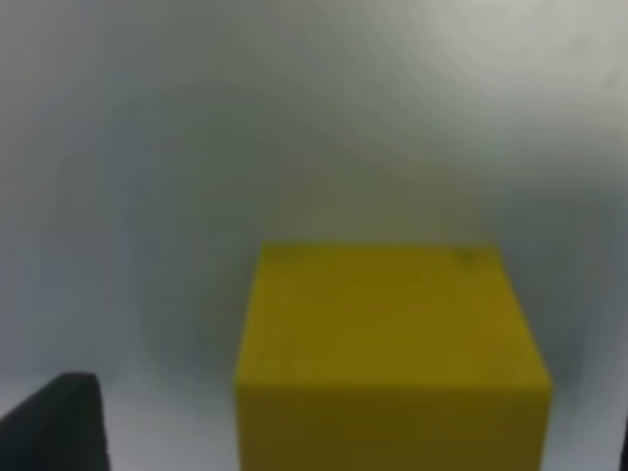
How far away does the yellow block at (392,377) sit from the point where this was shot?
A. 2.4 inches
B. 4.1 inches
B.
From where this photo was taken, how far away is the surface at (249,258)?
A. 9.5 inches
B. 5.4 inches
B.
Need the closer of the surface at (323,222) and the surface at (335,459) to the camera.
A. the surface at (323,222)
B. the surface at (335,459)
B.
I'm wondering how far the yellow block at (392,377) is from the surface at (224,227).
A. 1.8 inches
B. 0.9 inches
A.
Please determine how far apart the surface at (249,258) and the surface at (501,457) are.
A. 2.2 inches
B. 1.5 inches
A.
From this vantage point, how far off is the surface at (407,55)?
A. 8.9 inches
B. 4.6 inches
B.
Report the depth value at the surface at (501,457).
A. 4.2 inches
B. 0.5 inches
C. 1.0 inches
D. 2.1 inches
A.
